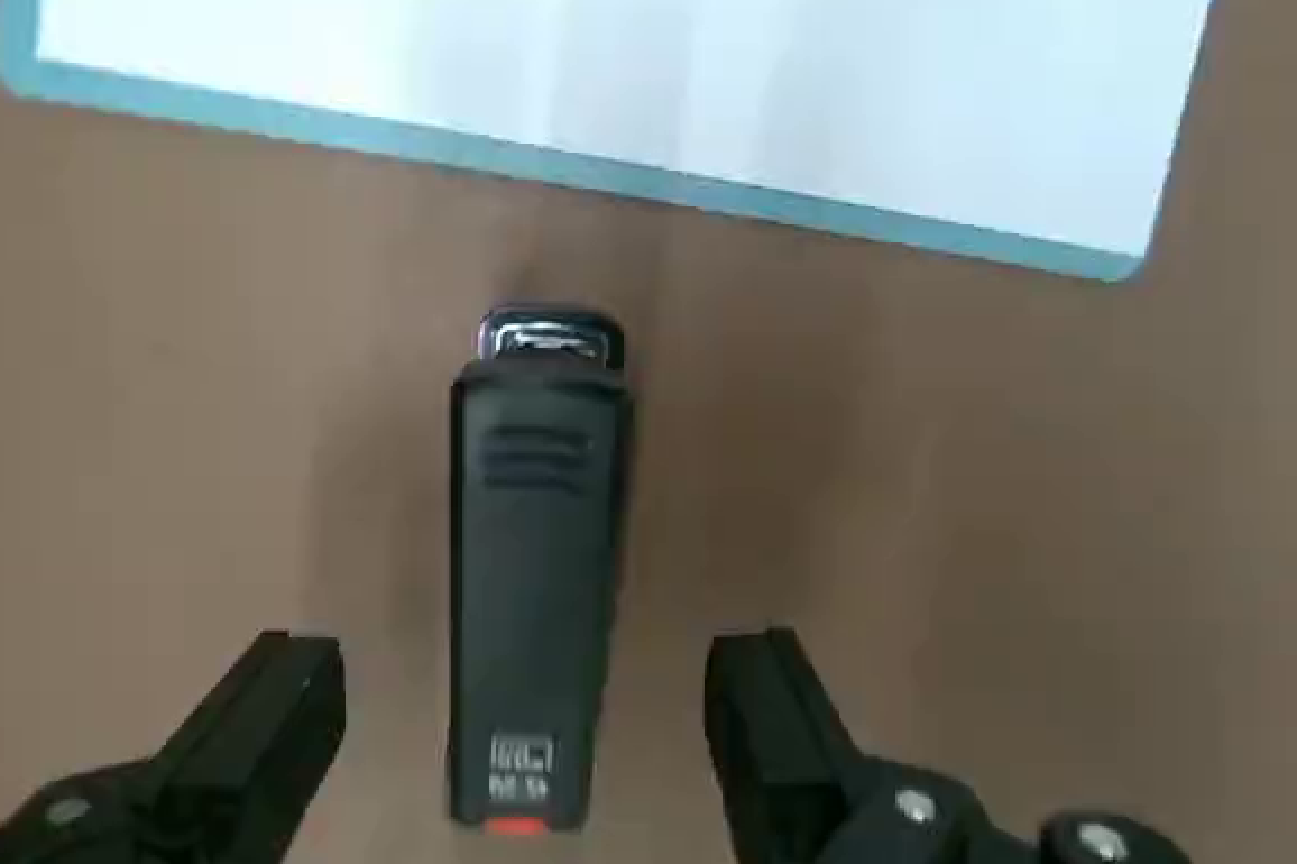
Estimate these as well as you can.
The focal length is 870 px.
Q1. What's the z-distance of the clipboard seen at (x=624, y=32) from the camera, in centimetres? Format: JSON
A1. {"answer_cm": 22.3}

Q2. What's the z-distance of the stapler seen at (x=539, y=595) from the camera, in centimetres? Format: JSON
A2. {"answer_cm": 18.2}

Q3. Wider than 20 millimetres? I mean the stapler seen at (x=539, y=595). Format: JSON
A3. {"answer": true}

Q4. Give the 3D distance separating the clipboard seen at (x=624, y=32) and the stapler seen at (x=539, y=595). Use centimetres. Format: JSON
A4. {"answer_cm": 14.2}

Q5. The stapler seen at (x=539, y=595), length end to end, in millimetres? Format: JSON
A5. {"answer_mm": 127}

